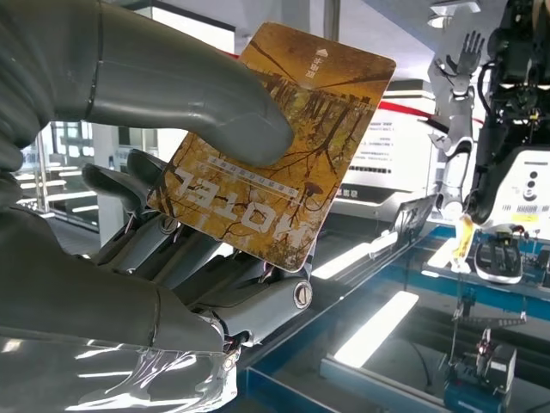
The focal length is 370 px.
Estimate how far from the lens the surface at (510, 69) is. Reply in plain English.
Somewhere near 1.62 m.

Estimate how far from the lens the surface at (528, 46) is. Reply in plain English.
Somewhere near 1.60 m.

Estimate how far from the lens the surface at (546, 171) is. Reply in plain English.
Somewhere near 1.60 m.

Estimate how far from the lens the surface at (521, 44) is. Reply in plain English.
Somewhere near 1.60 m.

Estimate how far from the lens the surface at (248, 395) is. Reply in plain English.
Somewhere near 2.31 m.

